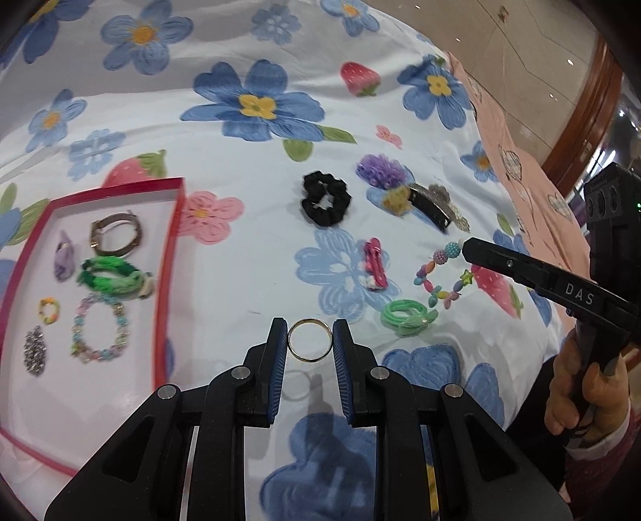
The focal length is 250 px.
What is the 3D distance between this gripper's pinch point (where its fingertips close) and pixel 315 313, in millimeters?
78

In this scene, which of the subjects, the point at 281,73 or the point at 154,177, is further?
the point at 281,73

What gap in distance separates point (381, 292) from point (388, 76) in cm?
59.7

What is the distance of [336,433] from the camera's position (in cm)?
13.6

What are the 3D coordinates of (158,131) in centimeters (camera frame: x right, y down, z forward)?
(-23.7, -20.9, 29.6)

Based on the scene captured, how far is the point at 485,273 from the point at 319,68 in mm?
547

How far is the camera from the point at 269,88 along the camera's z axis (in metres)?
0.427

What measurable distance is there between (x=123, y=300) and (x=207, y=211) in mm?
129

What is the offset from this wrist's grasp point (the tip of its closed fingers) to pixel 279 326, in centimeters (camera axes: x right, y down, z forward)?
(-1.3, -0.6, -2.0)

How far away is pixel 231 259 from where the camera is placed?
0.219 meters

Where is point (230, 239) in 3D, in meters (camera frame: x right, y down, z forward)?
(-0.077, -0.024, 0.233)

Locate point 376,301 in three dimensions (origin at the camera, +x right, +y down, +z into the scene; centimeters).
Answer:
(6.6, 3.6, 23.4)

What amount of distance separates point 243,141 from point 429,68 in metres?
0.616

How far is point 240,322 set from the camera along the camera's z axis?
0.608 ft

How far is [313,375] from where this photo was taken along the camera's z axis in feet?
0.559

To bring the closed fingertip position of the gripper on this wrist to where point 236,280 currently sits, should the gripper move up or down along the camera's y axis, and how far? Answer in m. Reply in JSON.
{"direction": "up", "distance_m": 0.021}

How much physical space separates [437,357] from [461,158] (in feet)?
1.927

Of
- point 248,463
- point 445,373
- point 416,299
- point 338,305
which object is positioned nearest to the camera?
point 248,463

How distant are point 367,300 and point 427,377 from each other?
3.69 inches

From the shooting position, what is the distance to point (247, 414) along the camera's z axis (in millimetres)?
66

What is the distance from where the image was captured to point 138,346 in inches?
5.83

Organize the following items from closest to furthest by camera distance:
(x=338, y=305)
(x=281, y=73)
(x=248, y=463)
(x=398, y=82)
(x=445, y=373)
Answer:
(x=248, y=463) → (x=445, y=373) → (x=338, y=305) → (x=281, y=73) → (x=398, y=82)

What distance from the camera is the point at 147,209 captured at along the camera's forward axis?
0.231 metres

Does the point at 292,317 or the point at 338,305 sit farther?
the point at 338,305

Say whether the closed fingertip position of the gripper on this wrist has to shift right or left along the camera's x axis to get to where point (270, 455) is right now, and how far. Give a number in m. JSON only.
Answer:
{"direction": "left", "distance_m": 0.024}

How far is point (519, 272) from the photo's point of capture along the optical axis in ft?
0.401
